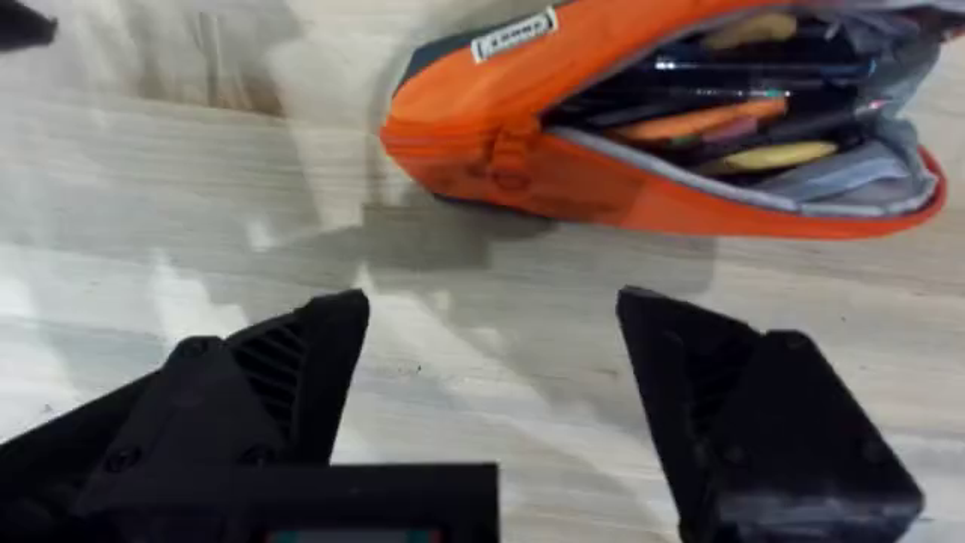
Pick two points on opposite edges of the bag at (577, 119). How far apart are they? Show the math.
Real size ≈ 21.3 cm
Edge pixels: (388, 119), (897, 119)
Size in the image = 897 - 388 = 509 px
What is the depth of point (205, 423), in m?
0.139
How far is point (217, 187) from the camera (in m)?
0.298
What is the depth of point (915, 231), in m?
0.289
